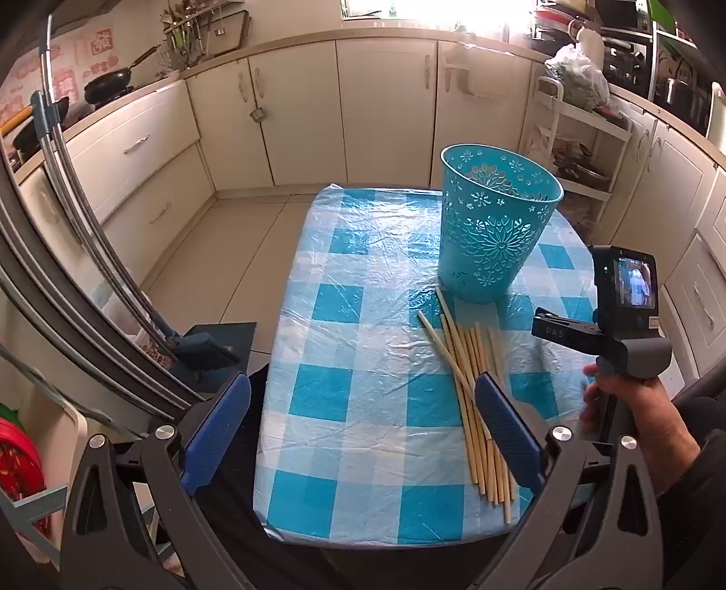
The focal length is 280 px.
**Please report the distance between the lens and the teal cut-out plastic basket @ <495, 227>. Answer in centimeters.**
Depth: 23.0 centimeters.

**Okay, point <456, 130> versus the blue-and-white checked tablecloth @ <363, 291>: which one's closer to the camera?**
It looks like the blue-and-white checked tablecloth @ <363, 291> is nearer.

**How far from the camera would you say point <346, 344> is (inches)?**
Somewhere near 11.6 inches.

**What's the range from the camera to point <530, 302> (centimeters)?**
It's about 31.5 centimeters away.

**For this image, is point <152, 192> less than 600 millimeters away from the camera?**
No.

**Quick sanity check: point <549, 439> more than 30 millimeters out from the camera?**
Yes.

